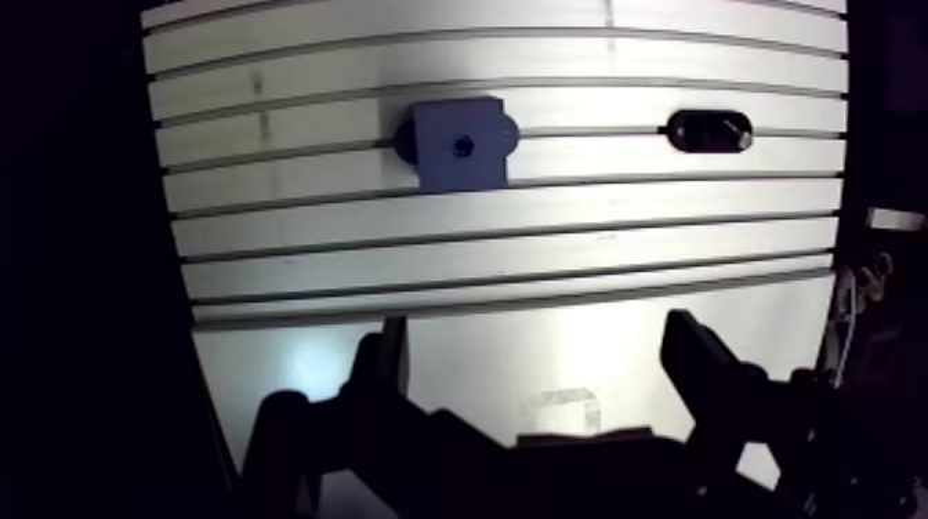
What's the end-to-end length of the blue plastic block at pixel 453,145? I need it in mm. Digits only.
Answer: 113
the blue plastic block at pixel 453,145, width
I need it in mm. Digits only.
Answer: 76
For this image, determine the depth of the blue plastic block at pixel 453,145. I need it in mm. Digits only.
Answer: 432
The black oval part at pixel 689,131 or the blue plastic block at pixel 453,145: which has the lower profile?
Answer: black oval part
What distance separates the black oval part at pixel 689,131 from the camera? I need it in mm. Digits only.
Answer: 489
